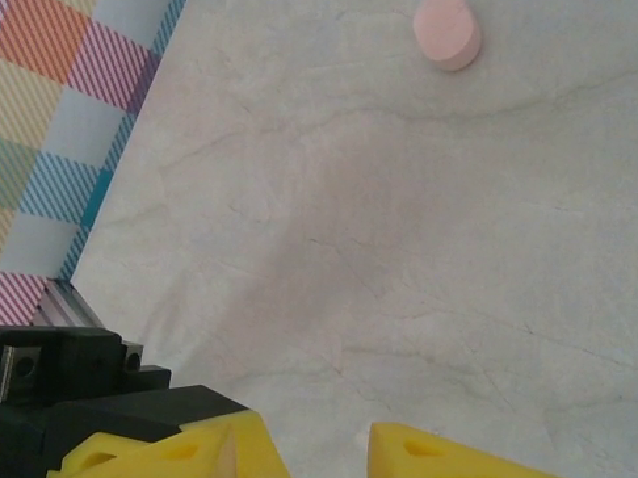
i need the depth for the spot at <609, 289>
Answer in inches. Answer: 12.2
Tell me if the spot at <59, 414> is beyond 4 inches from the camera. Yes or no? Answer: yes
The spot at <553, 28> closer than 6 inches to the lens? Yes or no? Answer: no
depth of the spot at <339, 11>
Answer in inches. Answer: 18.8
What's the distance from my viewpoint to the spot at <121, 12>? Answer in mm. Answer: 643
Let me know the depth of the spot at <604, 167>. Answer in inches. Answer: 12.8
